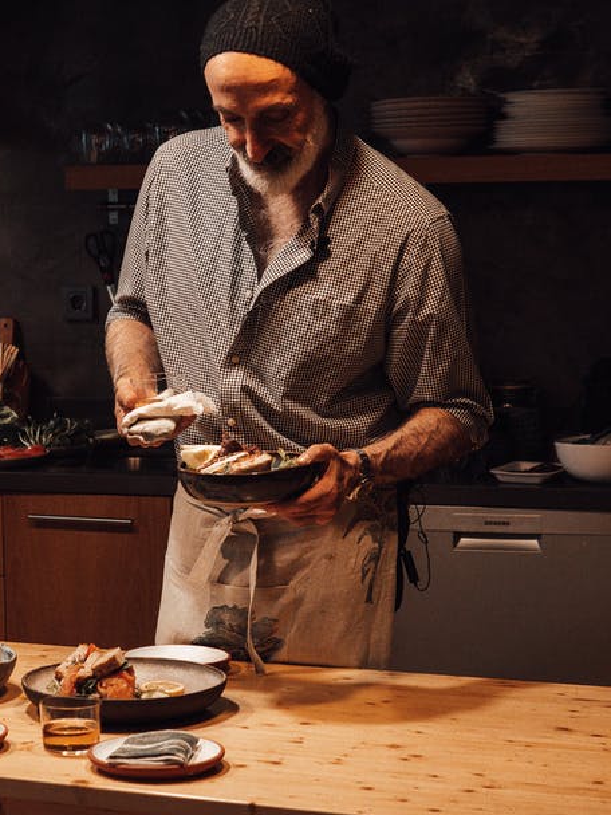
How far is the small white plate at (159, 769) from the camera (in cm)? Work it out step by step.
Endpoints: (88, 758), (224, 760)
True span ≈ 15.5 cm
Span in pixels = √((224 - 88)² + (760 - 758)²) = 136 px
Focal length ≈ 1610 px
Depth = focal length · true span / span in pixels = 1610 · 15.5 / 136 = 183.5 cm
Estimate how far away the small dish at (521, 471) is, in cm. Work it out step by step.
Endpoints: (489, 471), (562, 471)
True span ≈ 16.8 cm
Span in pixels = 562 - 489 = 73 px
Depth = focal length · true span / span in pixels = 1610 · 16.8 / 73 = 370.5 cm
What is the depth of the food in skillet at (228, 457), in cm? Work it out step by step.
Endpoints: (177, 457), (294, 457)
True span ≈ 15.9 cm
Span in pixels = 294 - 177 = 117 px
Depth = focal length · true span / span in pixels = 1610 · 15.9 / 117 = 218.8 cm
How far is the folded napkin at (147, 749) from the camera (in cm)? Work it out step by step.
Endpoints: (110, 749), (196, 754)
True span ≈ 9.9 cm
Span in pixels = √((196 - 110)² + (754 - 749)²) = 86 px
Depth = focal length · true span / span in pixels = 1610 · 9.9 / 86 = 185.3 cm
